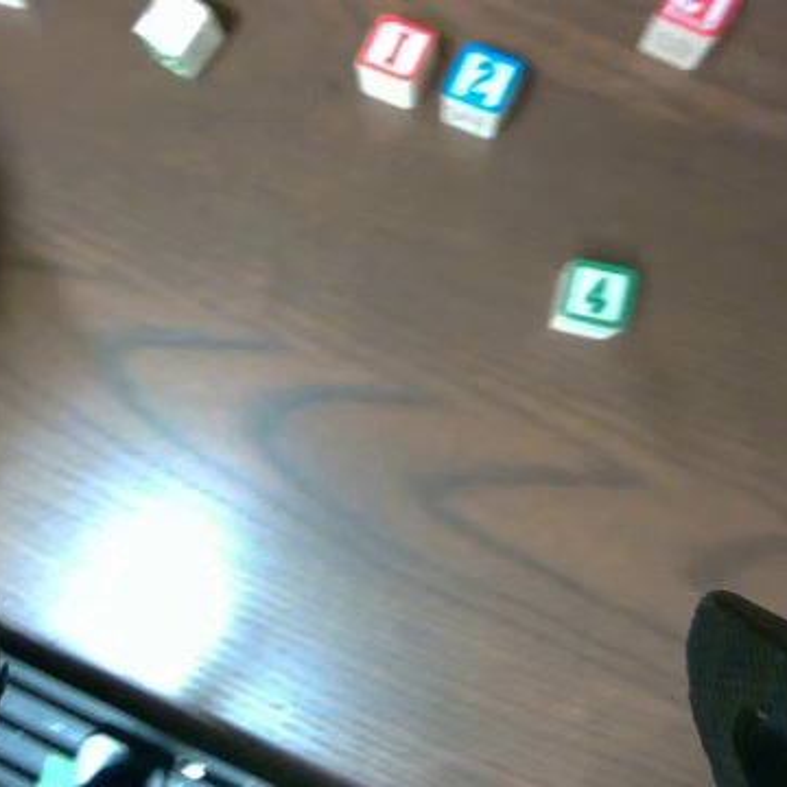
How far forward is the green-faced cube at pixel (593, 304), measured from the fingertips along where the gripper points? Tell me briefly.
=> The green-faced cube at pixel (593, 304): 24.9 cm.
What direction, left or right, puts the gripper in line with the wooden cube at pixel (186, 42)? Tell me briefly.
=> For the wooden cube at pixel (186, 42), it's left.
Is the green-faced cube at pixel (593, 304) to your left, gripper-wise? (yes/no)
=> no
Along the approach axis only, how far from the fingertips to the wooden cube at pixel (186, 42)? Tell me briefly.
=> 34.2 cm along the approach axis.
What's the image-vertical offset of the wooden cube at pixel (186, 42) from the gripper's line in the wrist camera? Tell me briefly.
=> Estimate: 8.3 cm up.
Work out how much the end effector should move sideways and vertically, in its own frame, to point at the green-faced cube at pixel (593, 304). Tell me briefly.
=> You'd move 12.1 cm right and 3.1 cm down.
